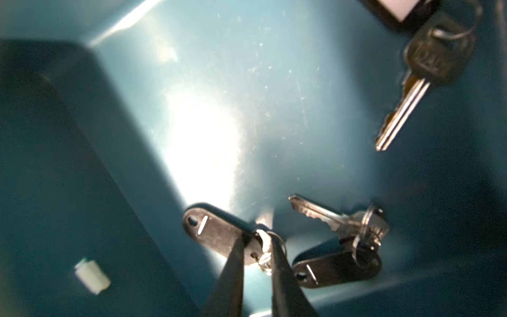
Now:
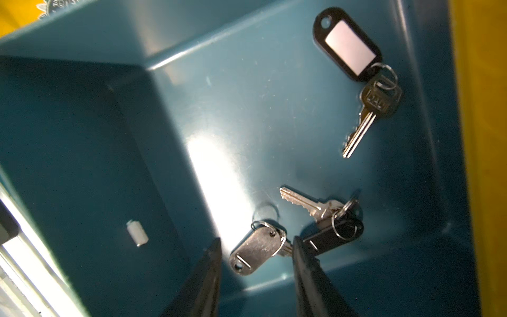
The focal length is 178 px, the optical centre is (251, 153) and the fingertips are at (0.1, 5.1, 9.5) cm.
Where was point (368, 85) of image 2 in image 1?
[418, 36]
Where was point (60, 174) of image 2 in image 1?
out of view
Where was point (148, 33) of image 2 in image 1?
out of view
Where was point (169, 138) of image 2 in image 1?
[134, 142]
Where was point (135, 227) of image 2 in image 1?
[87, 269]
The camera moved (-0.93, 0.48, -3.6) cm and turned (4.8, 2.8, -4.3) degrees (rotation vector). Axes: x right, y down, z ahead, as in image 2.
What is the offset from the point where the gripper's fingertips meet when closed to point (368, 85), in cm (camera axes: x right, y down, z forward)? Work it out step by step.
In image 1: (418, 36)
Lens distortion: small
Corrected for the turn = (418, 36) rotated by (-4.8, -2.8, 4.3) degrees = (402, 72)
Shift in x = 402 - 368 = 34 px
Pixels from centre = 402 - 251 = 151 px
Depth = (focal length · move right - pixels from centre · move ahead) / shift = (178 · (-0.93) - 151 · (-3.6)) / 34 = (-165.54 - (-543.6)) / 34 = 378.06 / 34 = 11.1 cm
Right of the camera ≈ 7.3 cm
Down from the camera ≈ -3.9 cm
Offset = (right, down, depth) - fingertips = (7.3, -3.9, 11.1) - (0.1, 5.1, 9.5) = (7.2, -9.0, 1.6) cm
Between the fingers? no
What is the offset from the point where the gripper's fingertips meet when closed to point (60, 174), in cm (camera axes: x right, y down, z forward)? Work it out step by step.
In image 1: out of view, so can't triangulate
Estimated depth ≈ 8.2 cm
Right of the camera = (x - centre x) · depth / focal length = (60 - 251) · 8.2 / 178 = -8.8 cm
Down from the camera = (y - centre y) · depth / focal length = (174 - 153) · 8.2 / 178 = 1.0 cm
Offset = (right, down, depth) - fingertips = (-8.8, 1.0, 8.2) - (0.1, 5.1, 9.5) = (-8.9, -4.1, -1.3) cm
Between the fingers? no
